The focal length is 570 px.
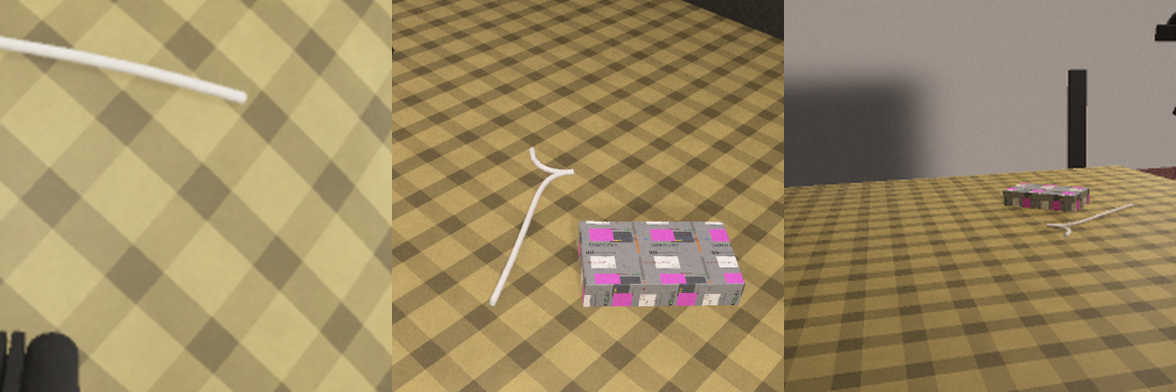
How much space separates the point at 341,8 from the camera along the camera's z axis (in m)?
0.342

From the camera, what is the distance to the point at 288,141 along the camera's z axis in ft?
1.038

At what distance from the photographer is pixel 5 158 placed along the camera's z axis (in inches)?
10.48

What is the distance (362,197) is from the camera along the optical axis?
32.8cm
